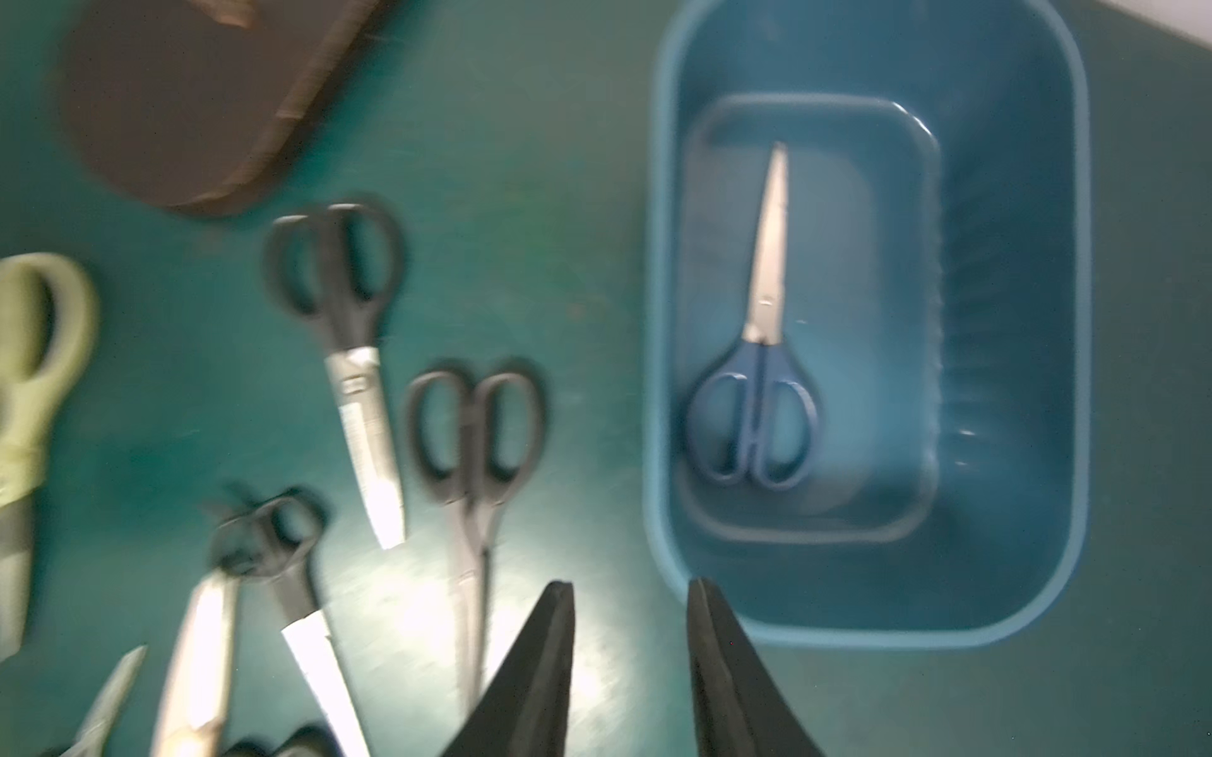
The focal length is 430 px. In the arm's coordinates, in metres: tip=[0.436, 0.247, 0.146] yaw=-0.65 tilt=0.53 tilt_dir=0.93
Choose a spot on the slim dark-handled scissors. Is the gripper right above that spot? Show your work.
Slim dark-handled scissors: pixel (343, 316)
Where the gripper would land: (618, 495)
Gap right in the picture ≈ -0.147 m
Gap up in the picture ≈ 0.087 m
Picture right, in the arm's axes = (cos(yaw), sin(yaw)) = (cos(-0.65), sin(-0.65)) = (0.796, -0.605)
Picture up, in the arm's axes = (-sin(yaw), cos(yaw)) = (0.605, 0.796)
Move = gap right × picture right + gap up × picture up = -0.147 × (0.796, -0.605) + 0.087 × (0.605, 0.796) = (-0.064, 0.158) m
Target = tip + move = (0.436, 0.247) + (-0.064, 0.158) = (0.372, 0.405) m
Length of the move = √((-0.064)² + 0.158²) = 0.170 m
Lined up (within 0.02 m)? 0.170 ≥ 0.02, so no
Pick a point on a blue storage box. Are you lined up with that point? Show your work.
Blue storage box: pixel (923, 101)
Where the gripper would land: (618, 495)
Gap right in the picture ≈ 0.147 m
Gap up in the picture ≈ 0.183 m
Picture right, in the arm's axes = (cos(yaw), sin(yaw)) = (cos(-0.65), sin(-0.65)) = (0.796, -0.605)
Picture up, in the arm's axes = (-sin(yaw), cos(yaw)) = (0.605, 0.796)
Move = gap right × picture right + gap up × picture up = 0.147 × (0.796, -0.605) + 0.183 × (0.605, 0.796) = (0.228, 0.057) m
Target = tip + move = (0.436, 0.247) + (0.228, 0.057) = (0.664, 0.304) m
Length of the move = √(0.228² + 0.057²) = 0.235 m
Lined up (within 0.02 m)? 0.235 ≥ 0.02, so no
